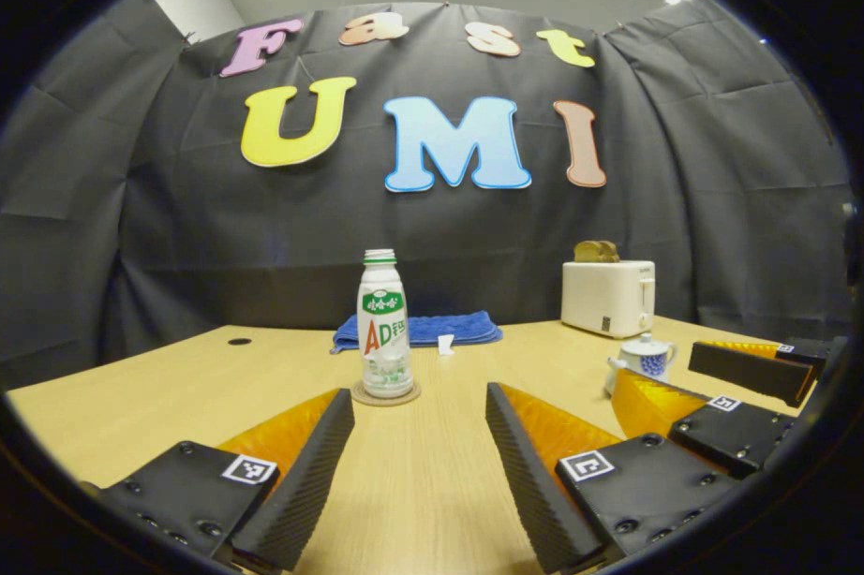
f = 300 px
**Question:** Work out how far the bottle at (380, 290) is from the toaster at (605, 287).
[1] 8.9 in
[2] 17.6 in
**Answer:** 2

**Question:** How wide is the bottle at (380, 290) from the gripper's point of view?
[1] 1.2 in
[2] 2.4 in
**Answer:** 2

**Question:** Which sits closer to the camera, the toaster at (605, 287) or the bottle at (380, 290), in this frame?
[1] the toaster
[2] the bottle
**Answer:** 2

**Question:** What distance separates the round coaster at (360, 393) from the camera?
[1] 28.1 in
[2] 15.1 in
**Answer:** 2

